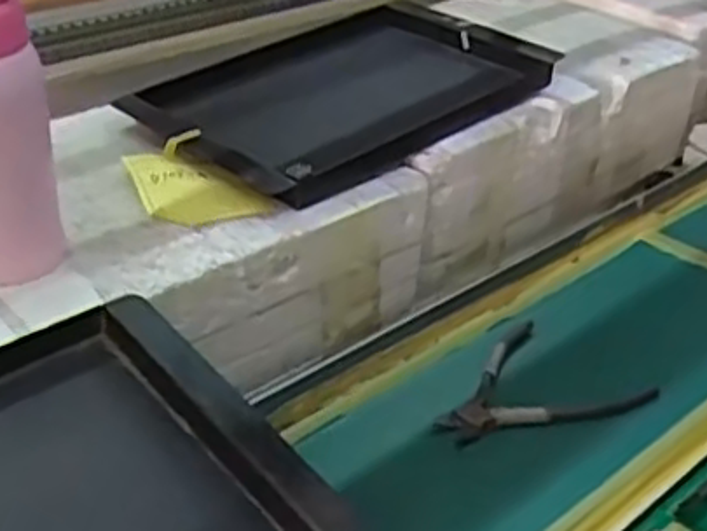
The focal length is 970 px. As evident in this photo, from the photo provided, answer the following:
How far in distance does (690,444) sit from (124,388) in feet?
1.141

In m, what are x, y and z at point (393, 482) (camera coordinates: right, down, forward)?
(0.023, 0.123, 0.551)

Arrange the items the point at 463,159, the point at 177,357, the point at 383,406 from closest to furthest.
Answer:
the point at 177,357 → the point at 383,406 → the point at 463,159

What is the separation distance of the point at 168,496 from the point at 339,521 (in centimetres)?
10.0

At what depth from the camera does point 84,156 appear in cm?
79.2

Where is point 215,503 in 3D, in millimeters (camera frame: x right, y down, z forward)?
(-76, 132, 537)

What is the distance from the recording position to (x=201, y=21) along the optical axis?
1.338 meters

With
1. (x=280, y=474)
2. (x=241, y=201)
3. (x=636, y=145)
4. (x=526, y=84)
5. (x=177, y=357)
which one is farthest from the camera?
(x=636, y=145)

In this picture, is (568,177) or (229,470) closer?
(229,470)

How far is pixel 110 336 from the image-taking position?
597 mm

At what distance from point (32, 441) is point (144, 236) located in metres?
0.194

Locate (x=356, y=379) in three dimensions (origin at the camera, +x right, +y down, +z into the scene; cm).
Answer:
(0.2, 7.6, 64.9)

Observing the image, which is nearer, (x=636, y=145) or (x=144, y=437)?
(x=144, y=437)

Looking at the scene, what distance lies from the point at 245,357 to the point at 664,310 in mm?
326

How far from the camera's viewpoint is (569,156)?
95.4 centimetres

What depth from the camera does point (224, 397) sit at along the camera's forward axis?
557mm

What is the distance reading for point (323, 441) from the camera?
0.618 m

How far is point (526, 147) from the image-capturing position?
89.4 centimetres

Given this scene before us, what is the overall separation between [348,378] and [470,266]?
310mm

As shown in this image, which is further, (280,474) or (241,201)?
(241,201)

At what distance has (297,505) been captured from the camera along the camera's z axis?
0.513 m

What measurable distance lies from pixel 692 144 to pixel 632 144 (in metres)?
0.095

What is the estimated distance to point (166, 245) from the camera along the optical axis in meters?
0.684
